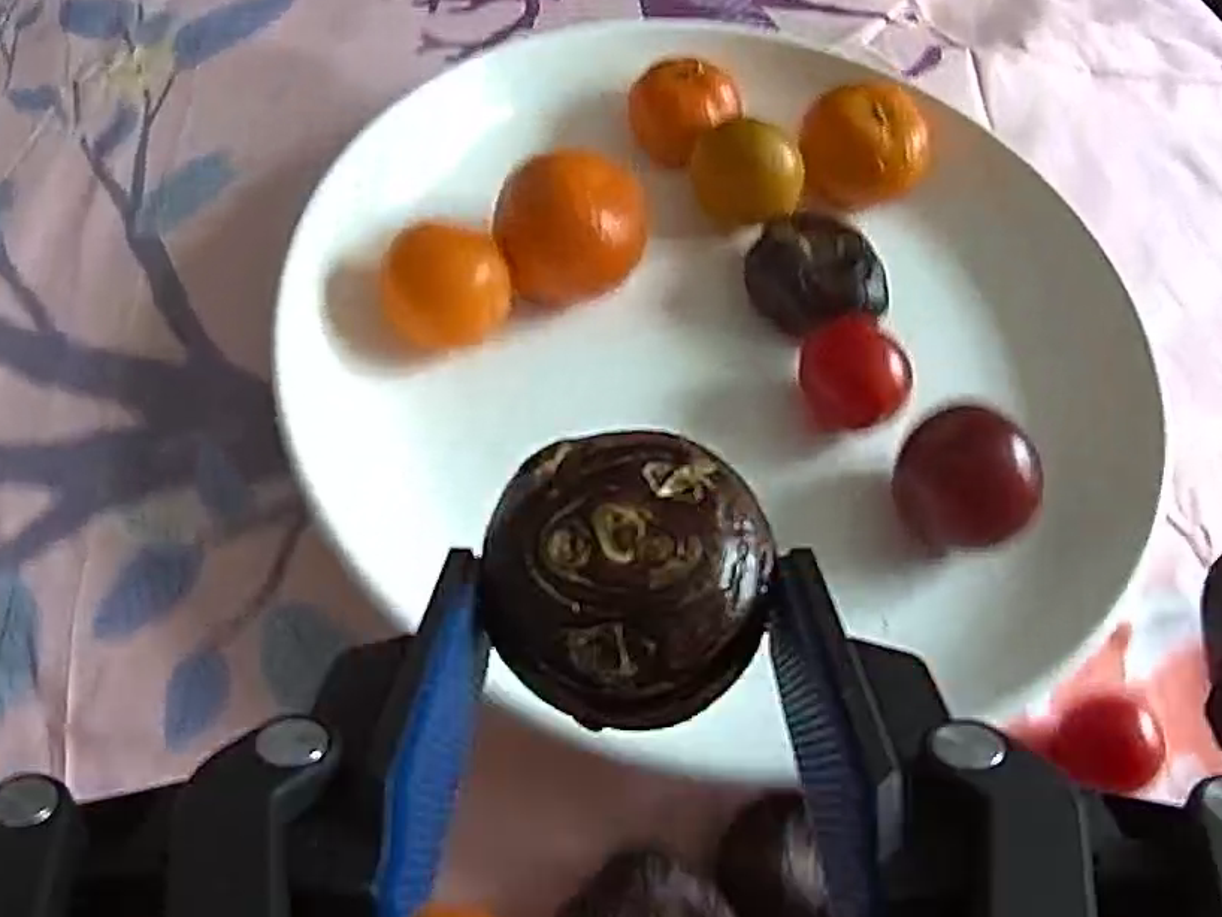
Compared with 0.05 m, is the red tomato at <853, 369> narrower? yes
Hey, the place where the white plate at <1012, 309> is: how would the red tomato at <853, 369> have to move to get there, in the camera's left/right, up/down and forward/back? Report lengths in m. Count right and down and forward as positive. [0.067, -0.017, 0.047]
